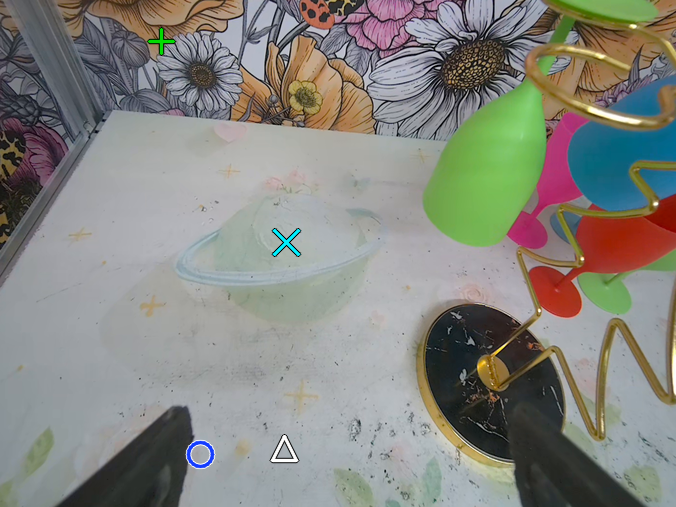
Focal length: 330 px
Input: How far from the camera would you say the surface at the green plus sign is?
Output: roughly 493 millimeters
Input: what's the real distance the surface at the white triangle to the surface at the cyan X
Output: roughly 221 millimeters
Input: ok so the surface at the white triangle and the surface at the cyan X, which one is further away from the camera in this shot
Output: the surface at the cyan X
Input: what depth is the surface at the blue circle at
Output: roughly 295 millimeters
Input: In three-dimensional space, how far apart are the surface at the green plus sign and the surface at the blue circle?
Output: roughly 523 millimeters
